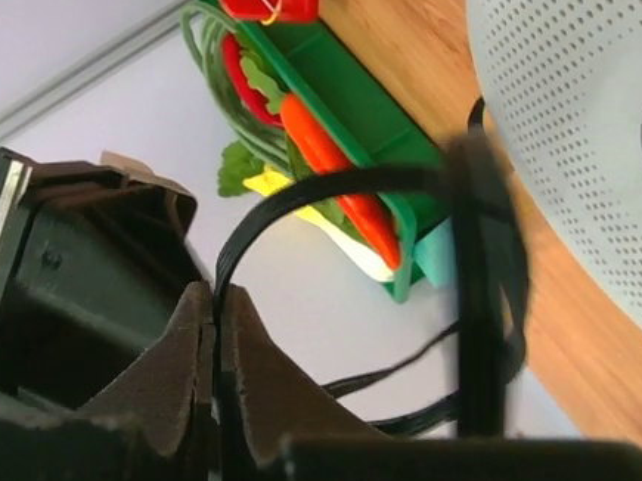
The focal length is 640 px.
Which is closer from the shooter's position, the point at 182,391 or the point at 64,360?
the point at 182,391

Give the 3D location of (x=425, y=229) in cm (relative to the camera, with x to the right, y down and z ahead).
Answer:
(8.0, -0.9, 52.1)

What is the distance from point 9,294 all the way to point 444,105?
369mm

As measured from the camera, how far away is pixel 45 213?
0.153 metres

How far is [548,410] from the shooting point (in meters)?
0.664

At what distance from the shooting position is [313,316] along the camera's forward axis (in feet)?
2.392

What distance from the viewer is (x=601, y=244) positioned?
0.816 ft

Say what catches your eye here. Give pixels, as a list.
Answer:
- cable (321, 179)

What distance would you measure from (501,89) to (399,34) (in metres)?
0.235

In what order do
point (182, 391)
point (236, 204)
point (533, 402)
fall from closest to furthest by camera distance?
point (182, 391), point (533, 402), point (236, 204)

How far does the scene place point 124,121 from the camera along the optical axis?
0.834m

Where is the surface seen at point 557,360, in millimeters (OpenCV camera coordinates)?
(198, 102, 581)

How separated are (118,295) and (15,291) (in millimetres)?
28

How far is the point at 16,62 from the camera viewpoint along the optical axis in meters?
0.767

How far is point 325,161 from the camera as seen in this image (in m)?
0.540

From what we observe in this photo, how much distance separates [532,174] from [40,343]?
0.192m

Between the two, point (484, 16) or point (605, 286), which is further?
point (605, 286)

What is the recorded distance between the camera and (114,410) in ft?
0.249
